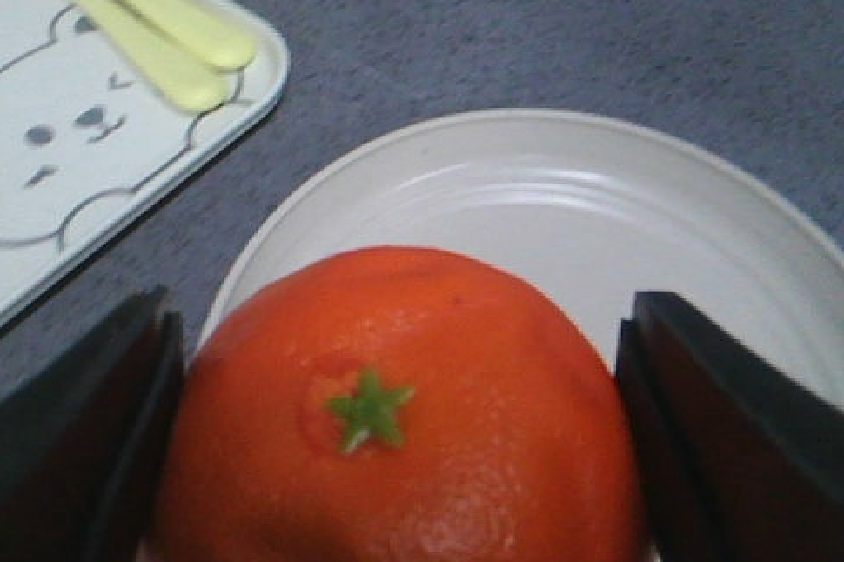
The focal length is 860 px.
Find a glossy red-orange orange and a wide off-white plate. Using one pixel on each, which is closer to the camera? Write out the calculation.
Glossy red-orange orange: pixel (482, 491), depth ≈ 9.6 cm
Wide off-white plate: pixel (602, 209), depth ≈ 29.1 cm
Compare the depths: 9.6 < 29.1
Answer: glossy red-orange orange
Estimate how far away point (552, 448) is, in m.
0.095
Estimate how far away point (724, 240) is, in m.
0.282
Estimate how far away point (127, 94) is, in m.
0.329
